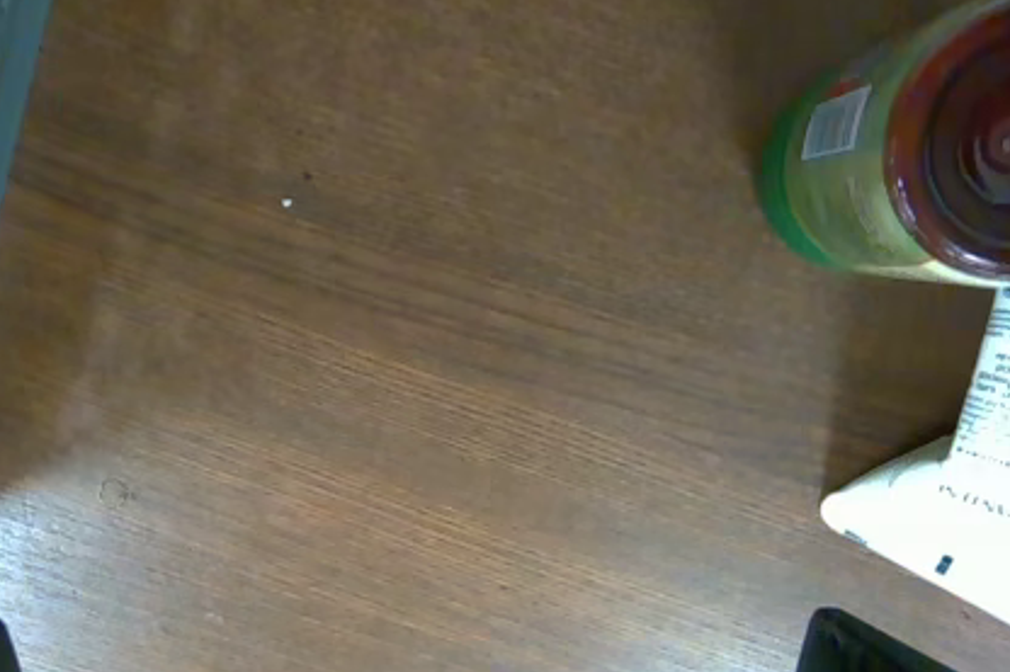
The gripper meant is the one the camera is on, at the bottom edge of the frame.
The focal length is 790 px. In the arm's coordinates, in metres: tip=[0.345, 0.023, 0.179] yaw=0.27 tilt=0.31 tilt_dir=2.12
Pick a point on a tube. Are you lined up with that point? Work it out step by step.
Tube: at (972, 510)
Spot straight below the gripper: (459, 394)
Error right in the picture ≈ 0.152 m
Error up in the picture ≈ -0.022 m
Picture right, in the arm's axes = (cos(yaw), sin(yaw)) = (cos(0.27), sin(0.27)) = (0.964, 0.267)
Picture up, in the arm's axes = (-sin(yaw), cos(yaw)) = (-0.267, 0.964)
Move = error right * picture right + error up * picture up = 0.152 * (0.964, 0.267) + (-0.022) * (-0.267, 0.964) = (0.152, 0.019) m
Goal = tip + move = (0.345, 0.023) + (0.152, 0.019) = (0.497, 0.042) m
Distance to move = sqrt(0.152^2 + 0.019^2) = 0.153 m
Lined up (within 0.02 m)? 0.153 >= 0.02, so no
